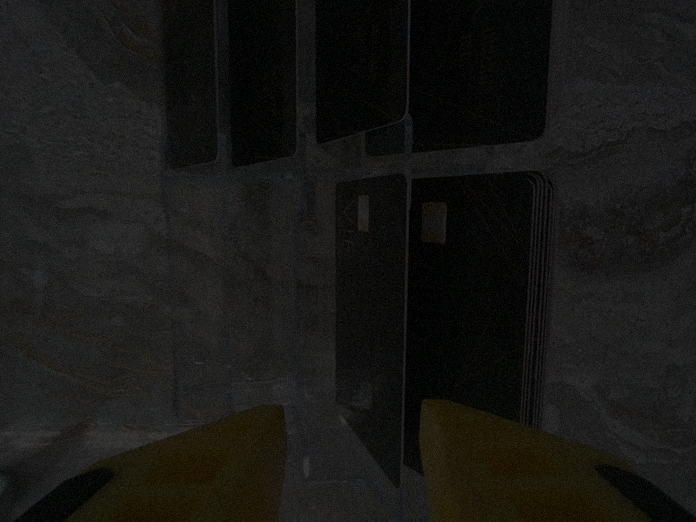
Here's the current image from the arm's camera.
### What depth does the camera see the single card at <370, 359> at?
0.128m

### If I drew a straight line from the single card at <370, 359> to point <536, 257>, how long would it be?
0.058m

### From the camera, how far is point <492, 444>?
0.071m

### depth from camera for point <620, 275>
0.232m

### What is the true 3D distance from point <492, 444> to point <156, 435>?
0.180m

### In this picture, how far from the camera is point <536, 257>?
0.093m

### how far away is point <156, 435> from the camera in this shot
0.199m

